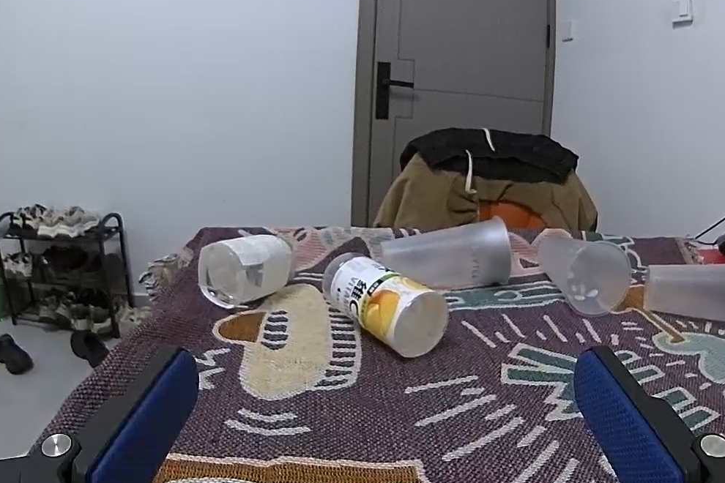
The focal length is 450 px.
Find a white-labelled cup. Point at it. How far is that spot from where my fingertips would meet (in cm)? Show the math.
Where the fingertips would meet: at (382, 333), depth ≈ 13.1 cm
White-labelled cup: at (242, 268), depth ≈ 43.2 cm
Ahead = object depth − fingertip depth = 43.2 − 13.1 = 30.1 cm
Right of the fingertips ≈ -13.9 cm
Down from the fingertips ≈ 1.8 cm
Total distance = √(ahead² + right² + down²) = √(30.1² + (-13.9)² + 1.8²) = 33.2 cm
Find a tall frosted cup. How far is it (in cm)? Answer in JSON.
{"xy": [717, 287], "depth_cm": 41.8}
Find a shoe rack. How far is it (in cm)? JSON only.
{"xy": [65, 272], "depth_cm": 154.5}
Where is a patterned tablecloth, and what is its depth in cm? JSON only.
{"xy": [490, 440], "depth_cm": 27.3}
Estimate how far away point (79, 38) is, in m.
1.52
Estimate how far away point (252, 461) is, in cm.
24.4
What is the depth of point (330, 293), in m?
0.44
